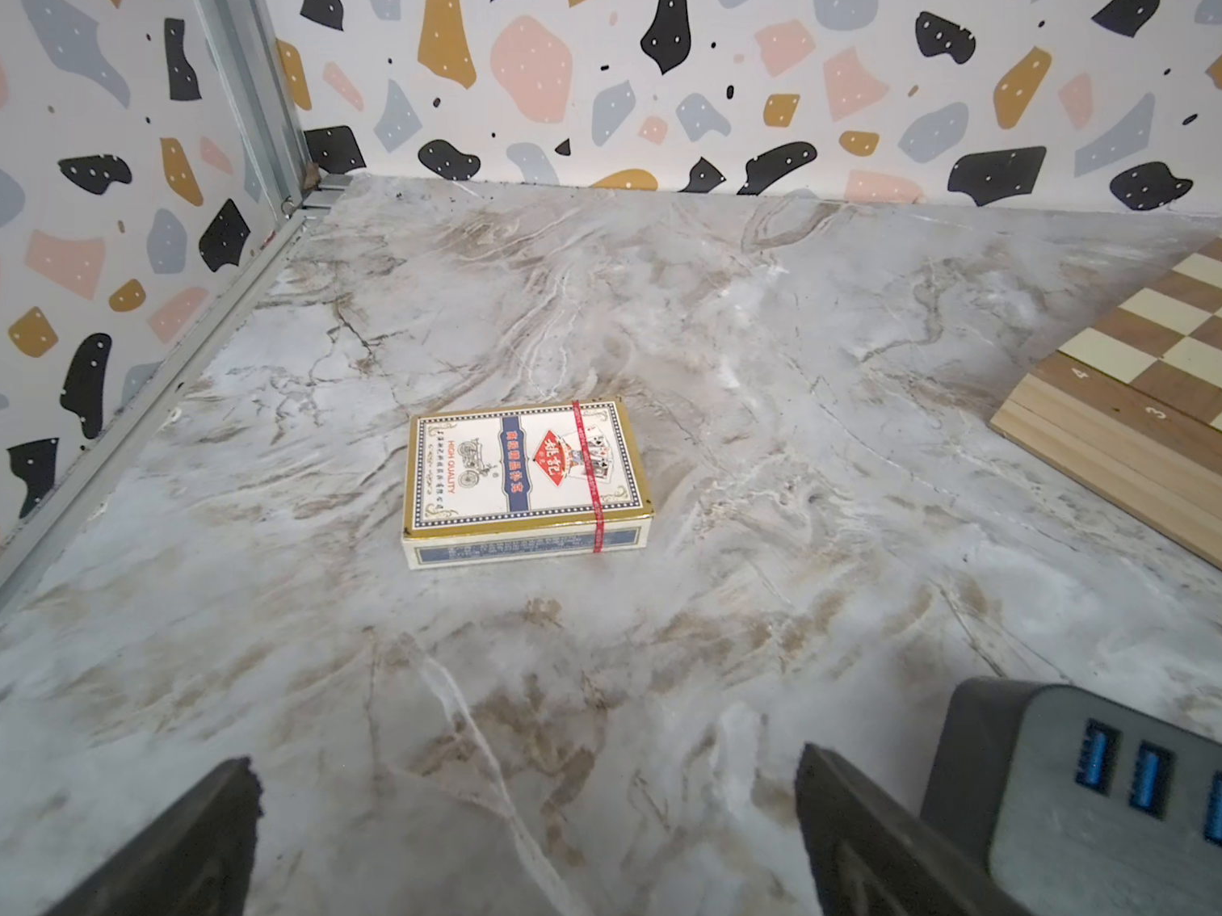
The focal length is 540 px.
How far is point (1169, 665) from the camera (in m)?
0.177
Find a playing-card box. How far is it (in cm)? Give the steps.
Location: (520, 481)
Edge pixels: (405, 493), (642, 471)
Size in pixels = sqrt((642 - 405)^2 + (493 - 471)^2) = 238 px
Physical size: about 8.9 cm
Distance from the camera = focal length * physical size / size in pixels = 540 * 8.9 / 238 = 20.2 cm
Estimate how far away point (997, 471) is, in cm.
22.8
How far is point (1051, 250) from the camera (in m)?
0.340
